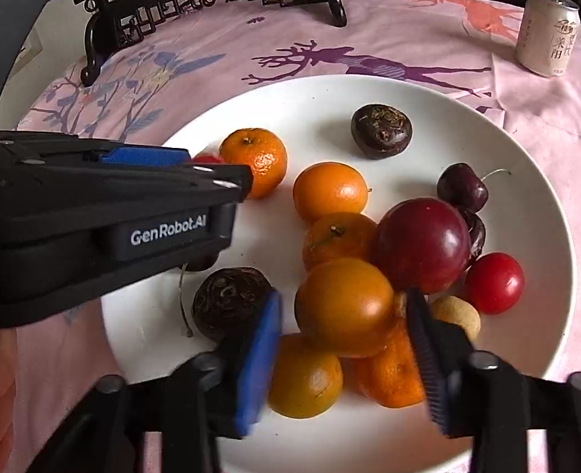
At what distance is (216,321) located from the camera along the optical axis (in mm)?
153

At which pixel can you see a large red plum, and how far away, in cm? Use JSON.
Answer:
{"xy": [421, 243], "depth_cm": 12.2}

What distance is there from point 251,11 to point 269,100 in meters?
0.318

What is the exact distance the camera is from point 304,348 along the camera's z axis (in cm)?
12.8

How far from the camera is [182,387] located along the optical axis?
0.235 feet

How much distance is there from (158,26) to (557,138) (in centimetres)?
56.9

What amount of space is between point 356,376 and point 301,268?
69 millimetres

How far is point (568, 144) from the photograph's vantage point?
19.9 centimetres

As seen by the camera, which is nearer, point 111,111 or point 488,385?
point 488,385

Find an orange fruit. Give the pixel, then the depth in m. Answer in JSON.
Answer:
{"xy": [345, 306], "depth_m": 0.111}

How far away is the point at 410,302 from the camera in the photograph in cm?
10.6

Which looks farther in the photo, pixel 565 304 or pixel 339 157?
pixel 339 157

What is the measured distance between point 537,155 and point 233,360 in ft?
0.808

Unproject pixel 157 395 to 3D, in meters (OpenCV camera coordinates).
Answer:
(-0.035, 0.040, 0.077)

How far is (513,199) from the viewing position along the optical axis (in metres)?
0.168

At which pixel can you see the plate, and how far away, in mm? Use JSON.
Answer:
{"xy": [535, 191], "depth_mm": 157}

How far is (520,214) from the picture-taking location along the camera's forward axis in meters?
0.162

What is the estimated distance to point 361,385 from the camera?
5.15 inches

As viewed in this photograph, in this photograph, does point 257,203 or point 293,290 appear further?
point 257,203

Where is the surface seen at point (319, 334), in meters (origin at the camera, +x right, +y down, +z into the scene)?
(0.009, 0.034, 0.115)
